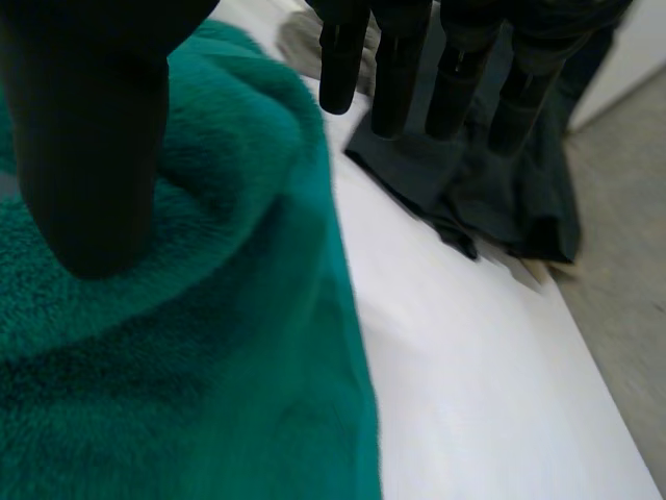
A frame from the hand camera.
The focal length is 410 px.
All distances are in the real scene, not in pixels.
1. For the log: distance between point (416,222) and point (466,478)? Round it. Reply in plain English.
The distance from point (416,222) to point (466,478) is 23 cm.
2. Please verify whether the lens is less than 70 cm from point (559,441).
yep
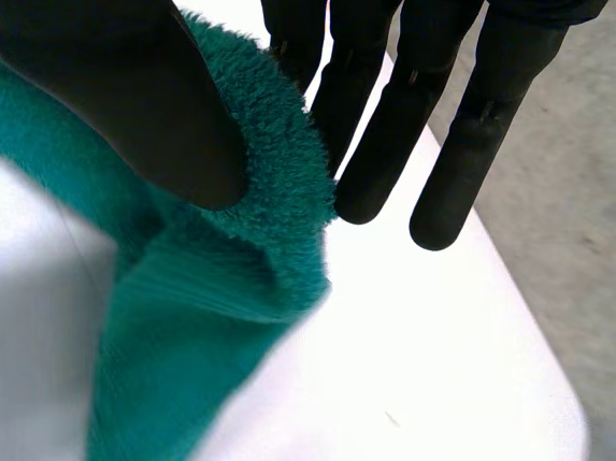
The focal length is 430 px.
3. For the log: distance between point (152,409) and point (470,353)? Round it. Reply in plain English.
The distance from point (152,409) to point (470,353) is 35 cm.
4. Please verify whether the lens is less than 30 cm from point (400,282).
nope
